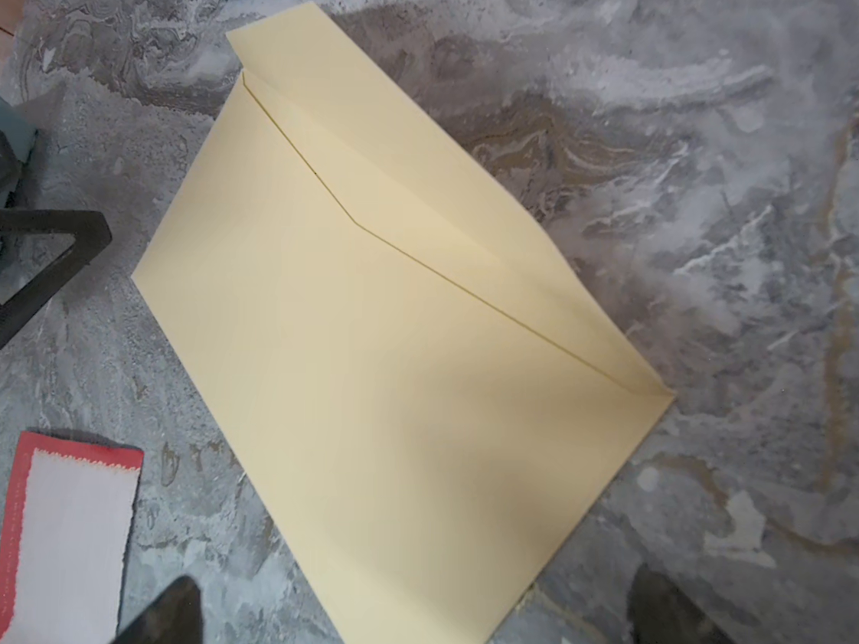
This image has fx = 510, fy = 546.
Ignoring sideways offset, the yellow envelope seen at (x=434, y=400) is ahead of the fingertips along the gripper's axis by 0.063m.
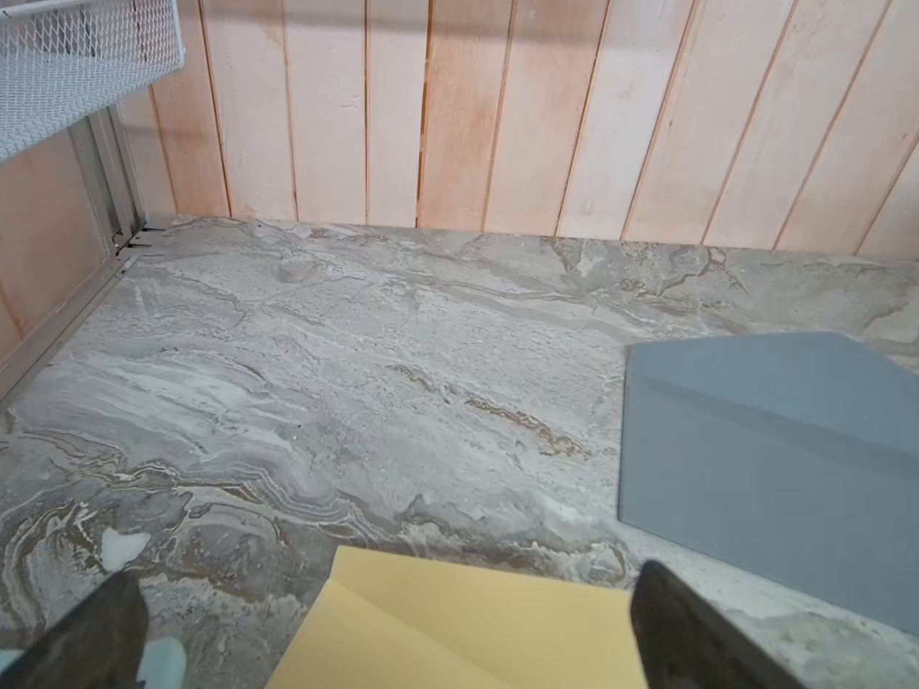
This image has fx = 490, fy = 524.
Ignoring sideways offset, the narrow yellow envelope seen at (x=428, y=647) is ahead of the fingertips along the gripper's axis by 0.051m.
